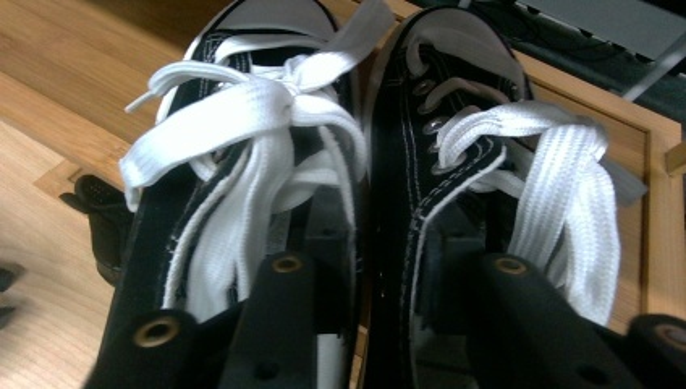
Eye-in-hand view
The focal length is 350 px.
Estimate how far from the lens pixel <669, 248> is. Roughly 19.0 centimeters.
what depth is pixel <660, 59> at It's 133.7 centimeters away.
How far is pixel <618, 119> from where the picture was taken? I'd say 24.0 centimeters.
How far is pixel <523, 46> from where the picture was taken? Around 161.4 centimeters.
Give me the range from the camera to pixel <105, 195>. Estimated at 21.8 centimeters.
Check whether the distance from the camera to pixel <127, 125> is below 29 centimeters. Yes or no? yes
